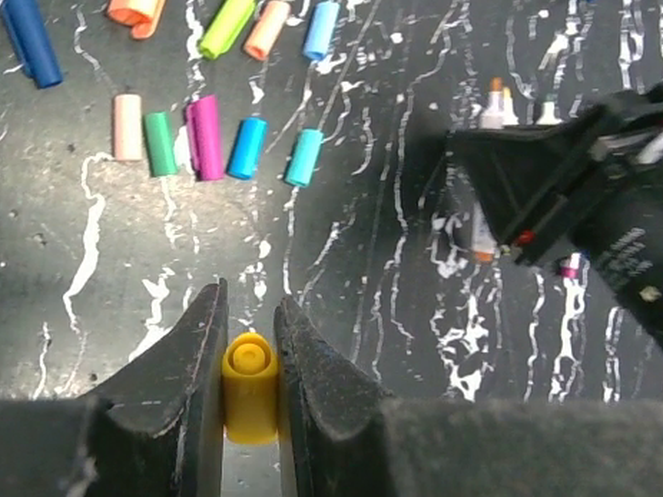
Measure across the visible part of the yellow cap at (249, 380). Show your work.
Real span: about 2.6 cm
Endpoints: (249, 331), (249, 444)
Apparent span = 444 - 331 = 113 px
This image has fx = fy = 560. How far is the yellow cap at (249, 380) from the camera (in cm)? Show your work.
Distance from the camera = focal length * real span / apparent span = 560 * 2.6 / 113 = 12.9 cm
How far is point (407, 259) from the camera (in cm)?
34.8
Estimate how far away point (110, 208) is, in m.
0.267
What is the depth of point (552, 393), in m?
0.413
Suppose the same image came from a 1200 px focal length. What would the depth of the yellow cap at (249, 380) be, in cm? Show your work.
Distance from the camera = focal length * real span / apparent span = 1200 * 2.6 / 113 = 27.6 cm
